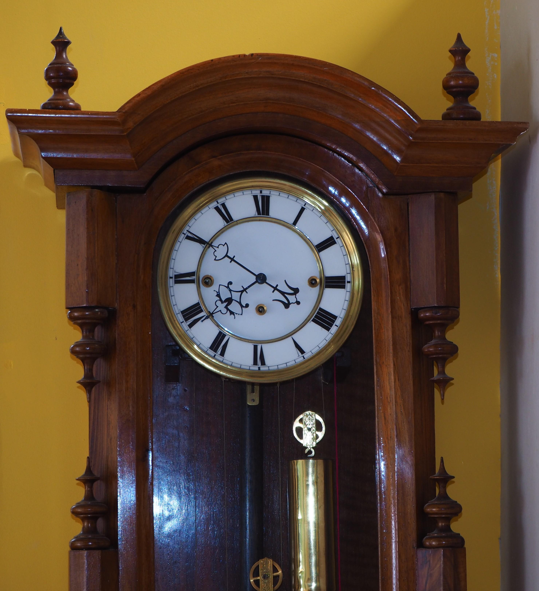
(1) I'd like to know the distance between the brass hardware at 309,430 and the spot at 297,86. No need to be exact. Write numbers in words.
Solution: One foot
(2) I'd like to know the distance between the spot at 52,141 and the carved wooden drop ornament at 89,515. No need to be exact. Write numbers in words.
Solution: One foot
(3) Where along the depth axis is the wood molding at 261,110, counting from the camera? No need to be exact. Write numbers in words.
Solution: Four feet
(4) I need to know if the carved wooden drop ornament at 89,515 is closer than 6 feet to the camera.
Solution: Yep
